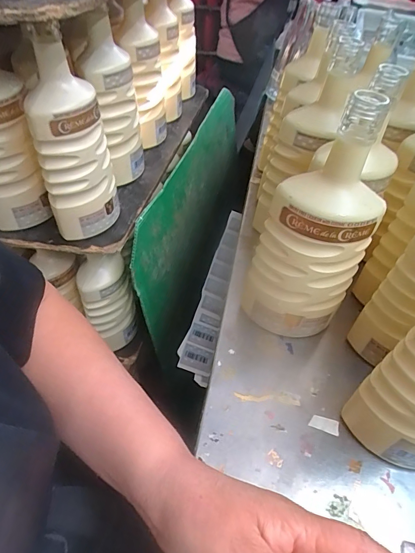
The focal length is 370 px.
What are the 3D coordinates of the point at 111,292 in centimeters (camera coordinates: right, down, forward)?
(-14.9, 2.5, 58.0)

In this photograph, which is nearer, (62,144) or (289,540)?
(289,540)

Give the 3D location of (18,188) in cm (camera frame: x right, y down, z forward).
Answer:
(-23.4, -10.9, 46.3)

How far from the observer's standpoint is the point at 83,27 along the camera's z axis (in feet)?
1.489

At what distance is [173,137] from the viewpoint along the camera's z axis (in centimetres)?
66.1

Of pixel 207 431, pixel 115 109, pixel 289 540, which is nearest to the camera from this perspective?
pixel 289 540

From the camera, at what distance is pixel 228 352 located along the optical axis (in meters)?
0.407

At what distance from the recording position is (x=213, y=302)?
660 millimetres

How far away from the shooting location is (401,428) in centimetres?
30.3

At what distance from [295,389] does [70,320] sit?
0.231 meters

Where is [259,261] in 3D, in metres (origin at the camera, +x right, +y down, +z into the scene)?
(0.055, -0.016, 0.393)

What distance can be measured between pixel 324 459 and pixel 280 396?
6.7 centimetres

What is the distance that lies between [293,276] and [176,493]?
217mm

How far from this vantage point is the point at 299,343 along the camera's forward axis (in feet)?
1.403

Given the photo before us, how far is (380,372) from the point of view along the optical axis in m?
0.308

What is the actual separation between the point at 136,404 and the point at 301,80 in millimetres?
426

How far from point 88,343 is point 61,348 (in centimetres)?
2.3

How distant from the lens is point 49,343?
0.981 feet

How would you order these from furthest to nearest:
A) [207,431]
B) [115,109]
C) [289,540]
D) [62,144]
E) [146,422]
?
[115,109], [62,144], [207,431], [146,422], [289,540]

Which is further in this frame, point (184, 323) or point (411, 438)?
point (184, 323)

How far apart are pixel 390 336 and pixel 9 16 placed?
43.2cm

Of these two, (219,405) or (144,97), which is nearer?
(219,405)

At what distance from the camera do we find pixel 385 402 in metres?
0.308
